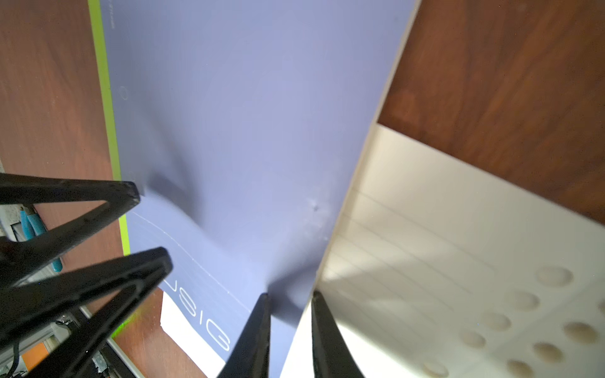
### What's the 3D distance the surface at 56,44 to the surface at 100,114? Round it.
2 inches.

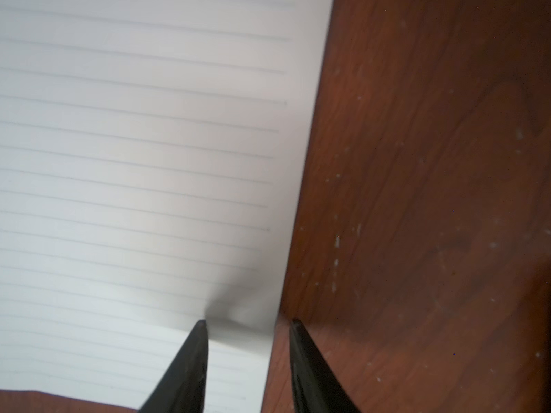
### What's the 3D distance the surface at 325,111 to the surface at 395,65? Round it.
1 inch.

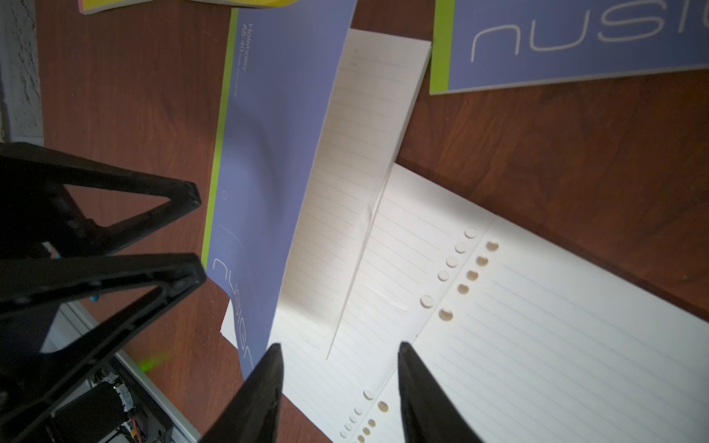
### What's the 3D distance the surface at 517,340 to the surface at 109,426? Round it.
20 inches.

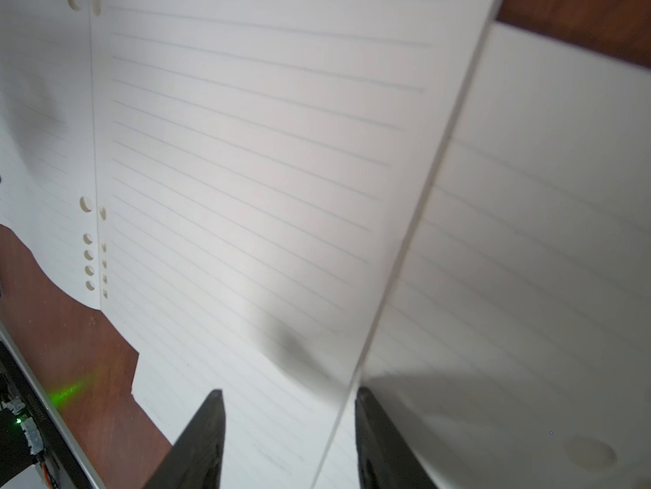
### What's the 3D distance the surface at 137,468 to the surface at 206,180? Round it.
9 inches.

